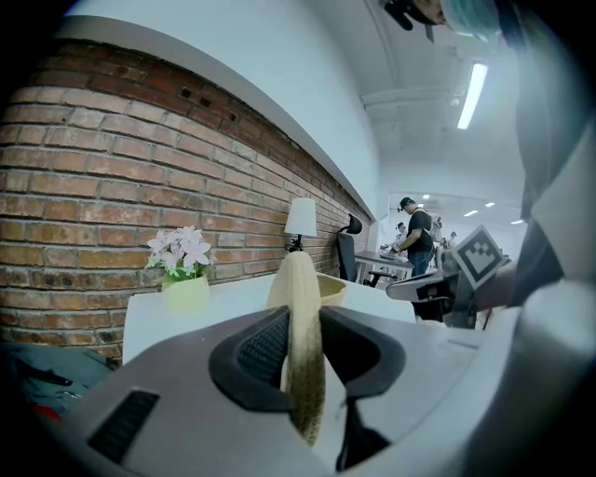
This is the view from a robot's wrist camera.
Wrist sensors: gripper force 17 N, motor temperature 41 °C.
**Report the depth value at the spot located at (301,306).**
99 mm

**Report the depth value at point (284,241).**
752 mm

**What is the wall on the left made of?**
It seems to be made of brick.

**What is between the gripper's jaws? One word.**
Banana

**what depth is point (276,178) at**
646 mm

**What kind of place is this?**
An indoor office or workshop

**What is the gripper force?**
The gripper force is 17 N.

